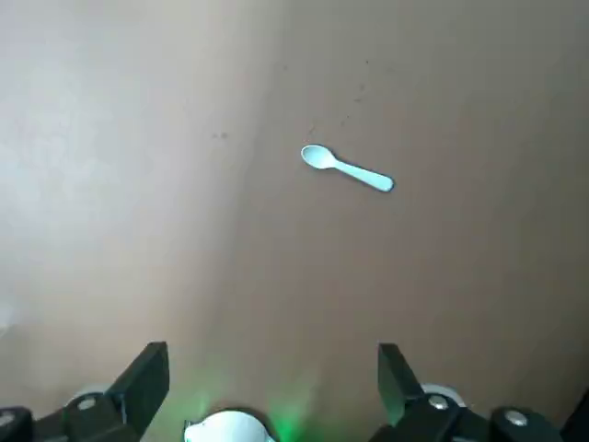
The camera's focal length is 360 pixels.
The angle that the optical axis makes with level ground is 73°.
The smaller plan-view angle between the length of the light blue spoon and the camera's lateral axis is 25°.
